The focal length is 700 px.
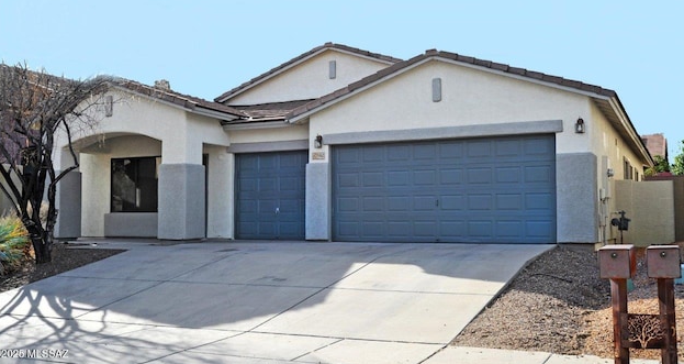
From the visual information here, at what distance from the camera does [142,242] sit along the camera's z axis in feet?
60.1

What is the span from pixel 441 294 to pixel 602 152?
782 cm

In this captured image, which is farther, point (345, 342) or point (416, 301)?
point (416, 301)

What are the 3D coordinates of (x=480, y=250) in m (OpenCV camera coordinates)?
(2.77, 1.37, 13.95)

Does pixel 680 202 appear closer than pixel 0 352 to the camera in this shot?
No

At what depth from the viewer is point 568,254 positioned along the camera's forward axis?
1359 cm

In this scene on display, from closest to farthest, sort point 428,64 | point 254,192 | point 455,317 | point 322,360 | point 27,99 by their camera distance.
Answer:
point 322,360
point 455,317
point 27,99
point 428,64
point 254,192

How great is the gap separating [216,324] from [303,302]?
145 centimetres

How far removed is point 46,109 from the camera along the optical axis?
542 inches

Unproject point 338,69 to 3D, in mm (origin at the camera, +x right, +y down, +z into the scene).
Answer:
(-107, -3637, 22602)

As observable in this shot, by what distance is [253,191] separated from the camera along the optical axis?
62.5 feet

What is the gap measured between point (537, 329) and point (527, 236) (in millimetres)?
7110

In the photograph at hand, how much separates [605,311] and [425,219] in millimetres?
7310

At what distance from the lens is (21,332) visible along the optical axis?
9632mm

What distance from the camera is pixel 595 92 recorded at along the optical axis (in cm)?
1456

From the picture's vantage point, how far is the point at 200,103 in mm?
17971

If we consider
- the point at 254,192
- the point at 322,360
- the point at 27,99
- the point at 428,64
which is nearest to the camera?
the point at 322,360

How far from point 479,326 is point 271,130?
1111 centimetres

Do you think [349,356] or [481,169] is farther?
[481,169]

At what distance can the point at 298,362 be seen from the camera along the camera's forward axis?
24.3 ft

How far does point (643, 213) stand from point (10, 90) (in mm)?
15657

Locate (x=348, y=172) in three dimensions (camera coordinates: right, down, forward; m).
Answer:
(0.16, -0.24, 17.19)

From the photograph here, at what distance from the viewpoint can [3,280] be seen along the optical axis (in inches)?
527
